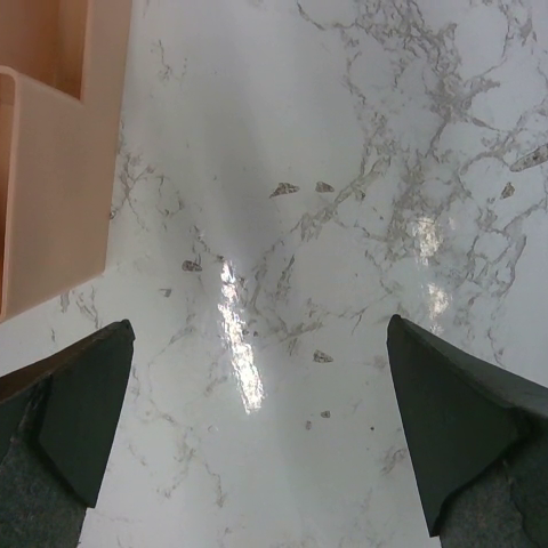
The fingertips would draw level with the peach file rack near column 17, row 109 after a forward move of 4.9 cm.
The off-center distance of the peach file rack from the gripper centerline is 7.6 cm left.
